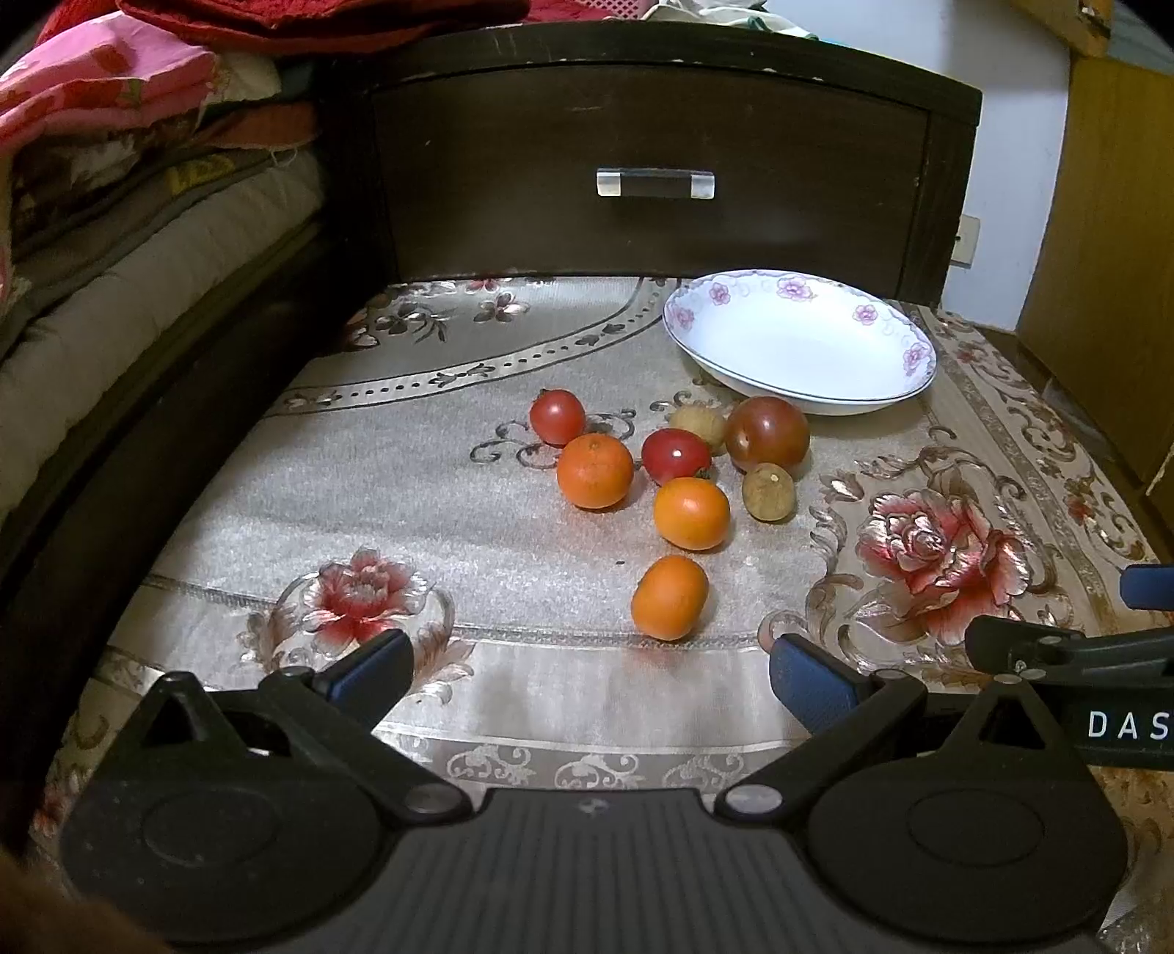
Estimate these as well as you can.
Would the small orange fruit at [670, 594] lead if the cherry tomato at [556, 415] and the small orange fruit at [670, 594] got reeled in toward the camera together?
yes
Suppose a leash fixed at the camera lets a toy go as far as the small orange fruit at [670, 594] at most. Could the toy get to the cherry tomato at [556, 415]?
no
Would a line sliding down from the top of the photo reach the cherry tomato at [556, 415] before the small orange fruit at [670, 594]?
yes
